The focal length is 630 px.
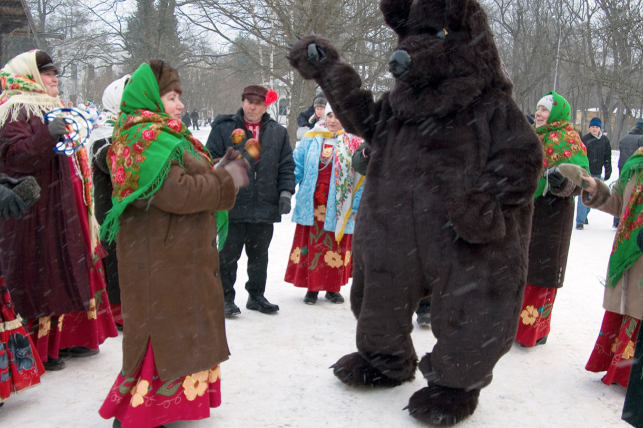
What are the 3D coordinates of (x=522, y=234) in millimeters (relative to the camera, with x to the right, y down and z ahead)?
(1100, 113, 3433)

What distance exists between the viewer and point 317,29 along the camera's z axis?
12.6m

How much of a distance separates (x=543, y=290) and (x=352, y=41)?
9.76 meters

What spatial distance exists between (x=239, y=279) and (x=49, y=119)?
319cm

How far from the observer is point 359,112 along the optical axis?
3.63 m

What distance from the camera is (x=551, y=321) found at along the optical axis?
5.53 metres

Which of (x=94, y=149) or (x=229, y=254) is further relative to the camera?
(x=229, y=254)

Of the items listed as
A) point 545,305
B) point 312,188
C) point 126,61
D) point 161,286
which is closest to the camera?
point 161,286

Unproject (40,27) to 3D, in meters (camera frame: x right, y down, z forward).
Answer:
(-15.11, -10.01, 33.86)

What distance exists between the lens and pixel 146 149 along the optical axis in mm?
2779

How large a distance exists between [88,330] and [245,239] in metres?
1.64

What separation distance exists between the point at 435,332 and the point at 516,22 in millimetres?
33412

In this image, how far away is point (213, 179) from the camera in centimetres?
288

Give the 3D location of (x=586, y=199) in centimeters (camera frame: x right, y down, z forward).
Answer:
(154, -8, 365)

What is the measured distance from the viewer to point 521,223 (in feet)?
11.3

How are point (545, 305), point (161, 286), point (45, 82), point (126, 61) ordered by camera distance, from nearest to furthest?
point (161, 286) < point (45, 82) < point (545, 305) < point (126, 61)

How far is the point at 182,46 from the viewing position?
21963 millimetres

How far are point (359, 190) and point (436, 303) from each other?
226 centimetres

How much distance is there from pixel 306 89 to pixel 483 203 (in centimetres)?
1042

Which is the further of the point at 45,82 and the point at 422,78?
the point at 45,82

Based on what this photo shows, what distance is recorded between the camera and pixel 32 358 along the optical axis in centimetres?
330

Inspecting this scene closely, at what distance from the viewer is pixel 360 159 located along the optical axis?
406cm

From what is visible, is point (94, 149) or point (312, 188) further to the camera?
point (312, 188)
